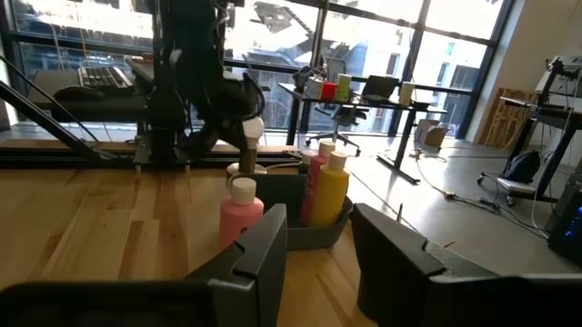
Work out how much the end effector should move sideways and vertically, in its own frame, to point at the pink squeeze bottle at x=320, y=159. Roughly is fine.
3 centimeters right and 12 centimeters down.
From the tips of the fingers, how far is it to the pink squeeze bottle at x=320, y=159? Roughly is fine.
~40 centimeters.
